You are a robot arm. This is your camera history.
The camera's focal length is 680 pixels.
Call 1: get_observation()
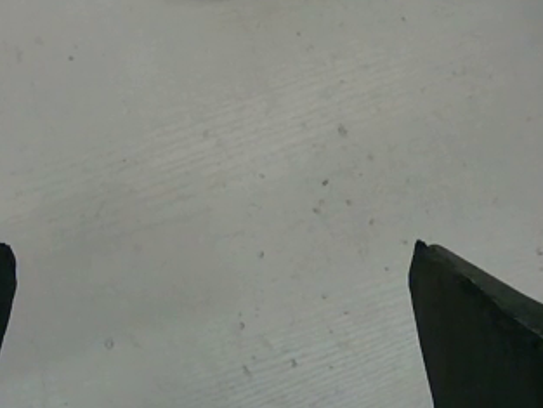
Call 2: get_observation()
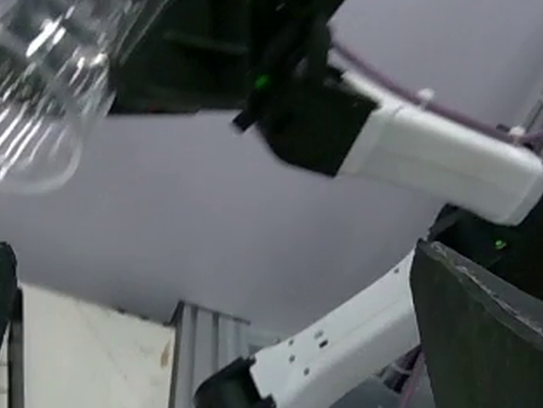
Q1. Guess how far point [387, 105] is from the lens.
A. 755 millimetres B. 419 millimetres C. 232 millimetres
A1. B. 419 millimetres

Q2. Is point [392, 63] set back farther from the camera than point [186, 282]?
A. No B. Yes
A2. A. No

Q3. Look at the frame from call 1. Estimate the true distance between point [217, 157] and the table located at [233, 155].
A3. 8 millimetres

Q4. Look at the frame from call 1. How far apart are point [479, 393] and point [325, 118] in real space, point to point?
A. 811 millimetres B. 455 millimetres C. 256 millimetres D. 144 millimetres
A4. C. 256 millimetres

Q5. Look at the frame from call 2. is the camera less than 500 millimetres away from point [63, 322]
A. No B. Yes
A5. A. No

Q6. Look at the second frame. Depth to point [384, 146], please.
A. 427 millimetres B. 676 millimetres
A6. A. 427 millimetres

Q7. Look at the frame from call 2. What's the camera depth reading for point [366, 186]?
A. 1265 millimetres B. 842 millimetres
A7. B. 842 millimetres

